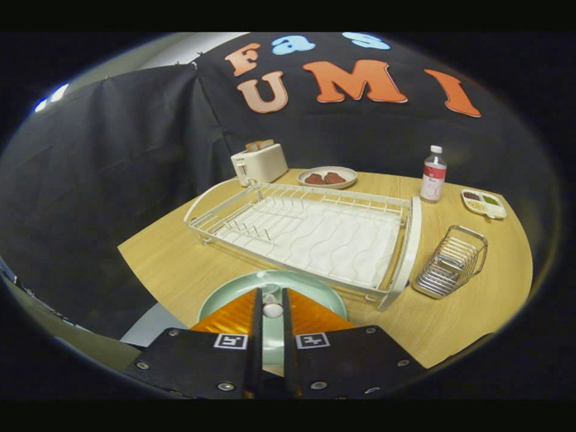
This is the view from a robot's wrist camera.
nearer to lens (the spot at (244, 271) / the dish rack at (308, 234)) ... spot at (244, 271)
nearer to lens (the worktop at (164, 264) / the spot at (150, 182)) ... worktop at (164, 264)
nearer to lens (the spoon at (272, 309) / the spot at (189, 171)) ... spoon at (272, 309)
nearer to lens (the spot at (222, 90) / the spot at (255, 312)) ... spot at (255, 312)
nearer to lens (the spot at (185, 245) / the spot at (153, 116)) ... spot at (185, 245)
